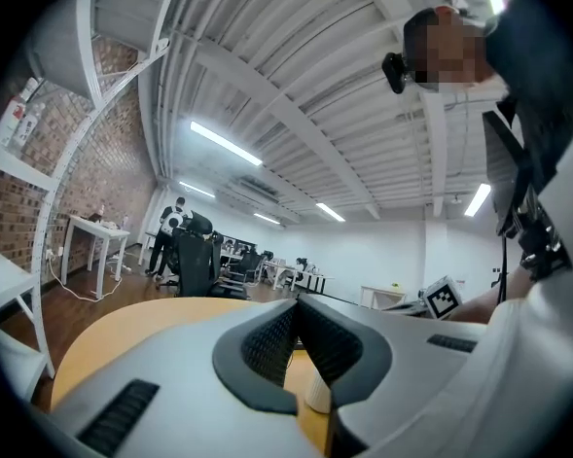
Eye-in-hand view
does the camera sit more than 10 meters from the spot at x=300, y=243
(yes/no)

No.

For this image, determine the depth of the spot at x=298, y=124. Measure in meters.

1.68

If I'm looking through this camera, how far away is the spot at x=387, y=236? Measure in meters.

3.48

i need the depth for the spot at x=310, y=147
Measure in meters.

1.92

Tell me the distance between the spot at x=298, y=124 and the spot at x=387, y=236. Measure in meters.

3.55

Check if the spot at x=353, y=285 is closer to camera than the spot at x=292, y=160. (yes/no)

No.

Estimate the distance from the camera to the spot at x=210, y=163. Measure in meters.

3.52

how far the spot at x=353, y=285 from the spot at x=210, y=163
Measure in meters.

5.19

